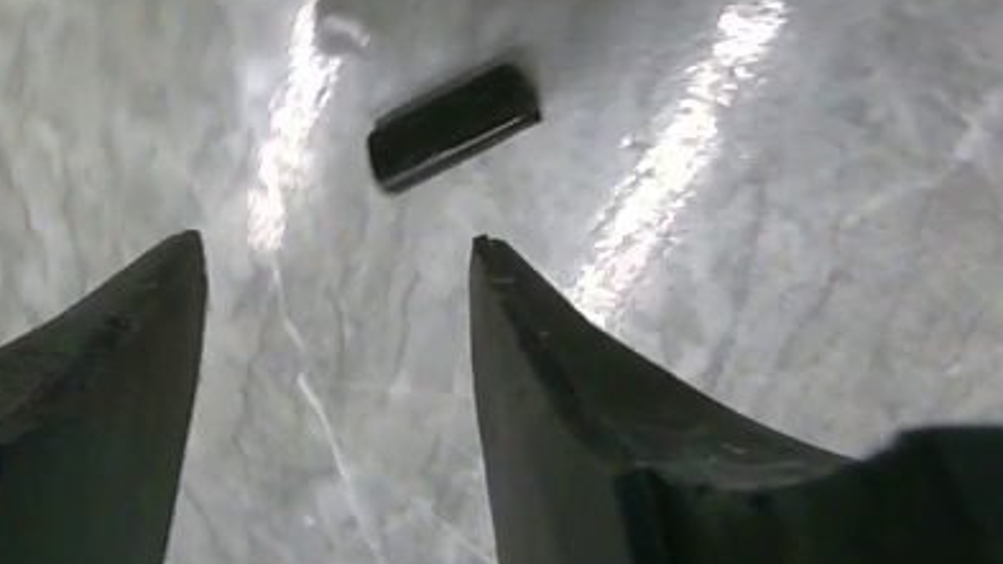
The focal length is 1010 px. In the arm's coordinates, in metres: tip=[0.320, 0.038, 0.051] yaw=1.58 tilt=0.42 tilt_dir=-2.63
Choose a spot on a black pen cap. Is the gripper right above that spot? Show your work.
Black pen cap: at (453, 123)
Spot straight below the gripper: (384, 147)
Gap right in the image ≈ 0.012 m
Gap up in the image ≈ 0.005 m
Image right, in the arm's axes = (cos(yaw), sin(yaw)) = (cos(1.58), sin(1.58)) = (-0.009, 1.000)
Image up, in the arm's axes = (-sin(yaw), cos(yaw)) = (-1.000, -0.009)
Move = gap right · image right + gap up · image up = 0.012 · (-0.009, 1.000) + 0.005 · (-1.000, -0.009) = (-0.005, 0.012) m
Goal = tip + move = (0.320, 0.038) + (-0.005, 0.012) = (0.315, 0.050) m
Length of the move = √((-0.005)² + 0.012²) = 0.013 m
Lined up (within 0.02 m)? 0.013 < 0.02, so yes
